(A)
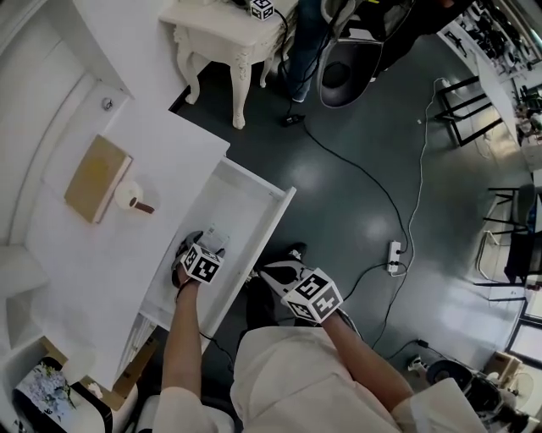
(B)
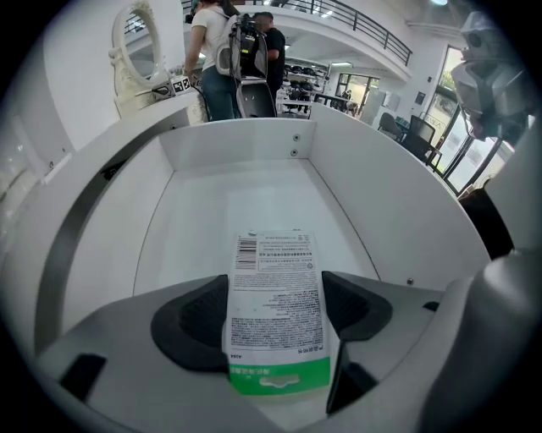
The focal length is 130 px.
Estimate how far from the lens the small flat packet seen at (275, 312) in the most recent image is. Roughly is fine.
Maybe 0.07 meters.
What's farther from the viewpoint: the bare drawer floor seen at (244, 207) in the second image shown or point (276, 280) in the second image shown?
I'd go with the bare drawer floor seen at (244, 207) in the second image shown.
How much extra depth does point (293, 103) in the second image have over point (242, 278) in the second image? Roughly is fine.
3.05 meters farther.
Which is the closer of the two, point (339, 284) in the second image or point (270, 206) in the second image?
Point (339, 284) in the second image, I think.
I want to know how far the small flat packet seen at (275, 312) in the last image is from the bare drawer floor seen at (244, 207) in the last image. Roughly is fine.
Approximately 0.13 meters.
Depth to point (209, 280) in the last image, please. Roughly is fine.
It's about 0.07 meters away.
